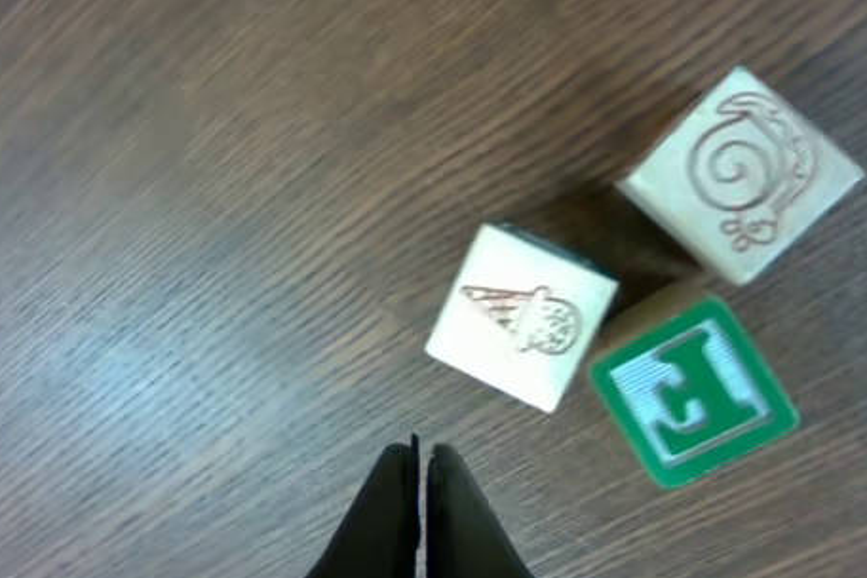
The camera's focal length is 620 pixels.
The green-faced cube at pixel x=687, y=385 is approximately 2.9 cm in width.
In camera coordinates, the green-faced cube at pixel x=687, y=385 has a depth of 11.9 cm.
